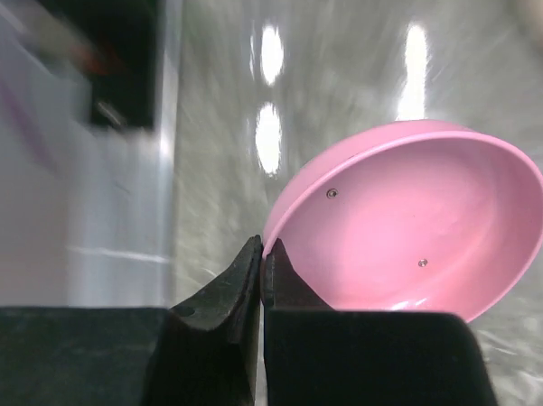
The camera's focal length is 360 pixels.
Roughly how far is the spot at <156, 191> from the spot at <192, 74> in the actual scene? 10 centimetres.
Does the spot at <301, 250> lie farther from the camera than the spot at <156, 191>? No.
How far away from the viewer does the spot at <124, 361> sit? 3 centimetres.
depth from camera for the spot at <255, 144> 27 centimetres.
